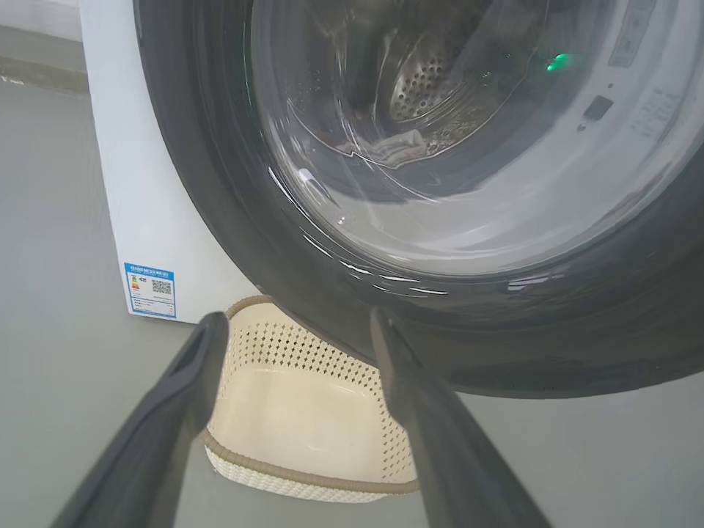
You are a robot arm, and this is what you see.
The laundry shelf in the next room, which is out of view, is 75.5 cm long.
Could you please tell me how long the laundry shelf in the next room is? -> 75.5 cm long.
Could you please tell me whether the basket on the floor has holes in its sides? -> Yes, the basket's sides are perforated with small holes.
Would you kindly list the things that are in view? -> A washing machine with a round door, a blue and white label, a cream basket, two gripper fingers and a grey floor are in view.
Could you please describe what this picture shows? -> A two-fingered gripper is held above a cream perforated basket on a grey floor, beside a white front-loading washing machine with a large round door.
Compared to 10 centimetres, is the blue label sticker at x=150, y=290 wider? -> No
